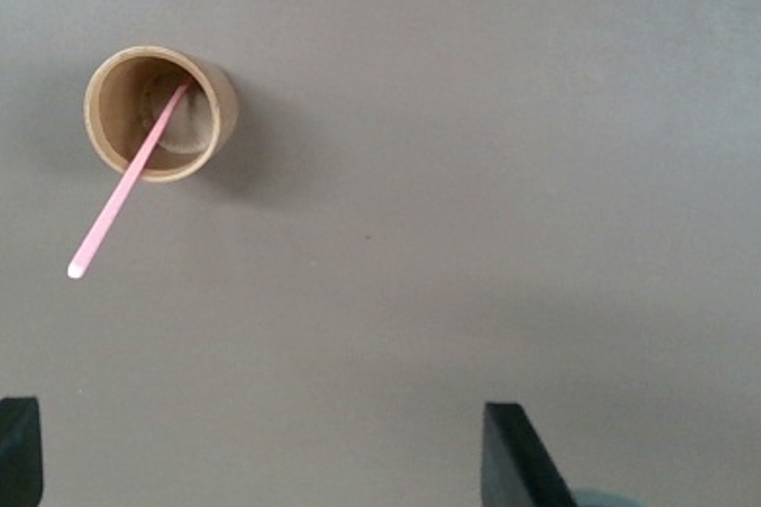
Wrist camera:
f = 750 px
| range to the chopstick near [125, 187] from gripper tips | 28.6cm |
